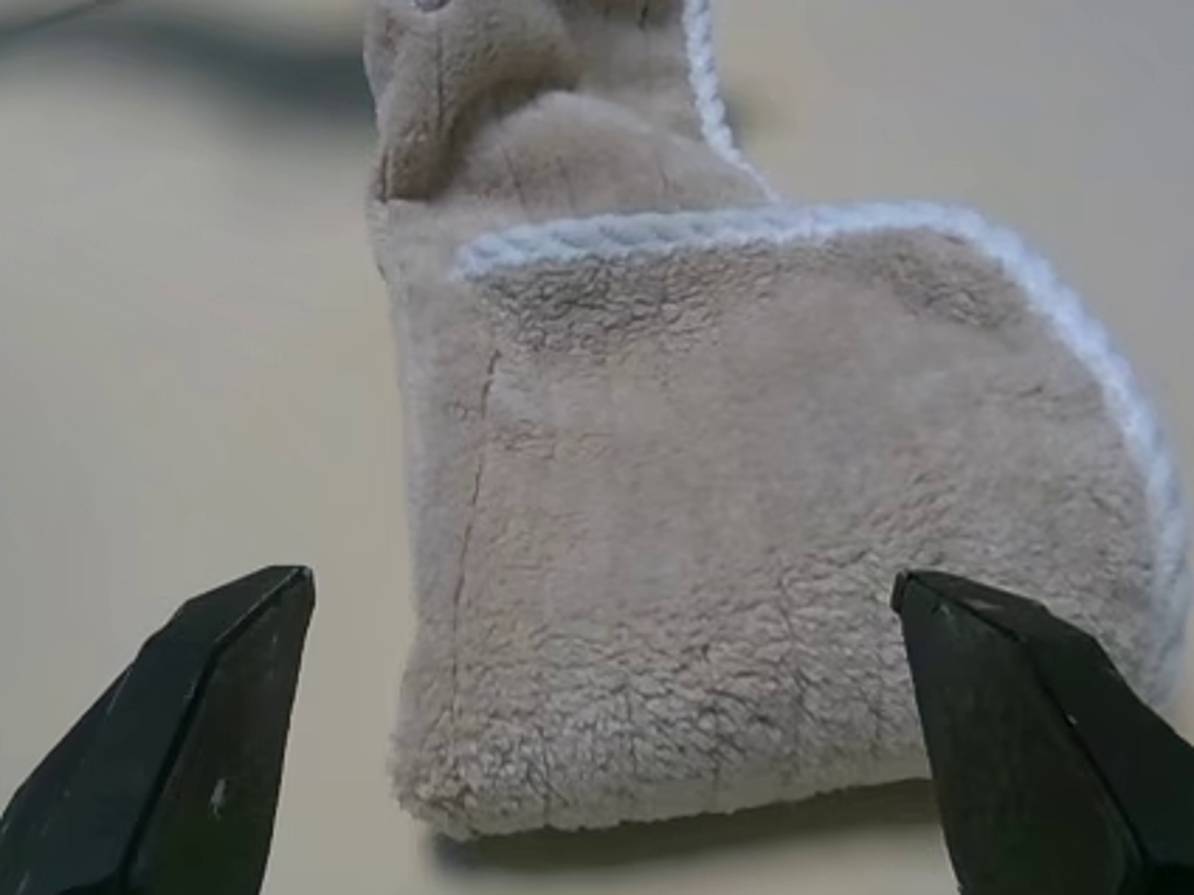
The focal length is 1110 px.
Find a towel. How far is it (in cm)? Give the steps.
Position in the image: (708, 406)
Edges: (396, 334), (1080, 305)
Size in the image = sqrt((1080 - 396)^2 + (334 - 305)^2) = 685 px
Physical size ≈ 13.8 cm
Depth = focal length * physical size / size in the image = 1110 * 13.8 / 685 = 22.4 cm
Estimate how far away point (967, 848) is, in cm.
10.3
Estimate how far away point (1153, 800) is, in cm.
8.0
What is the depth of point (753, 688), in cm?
17.3
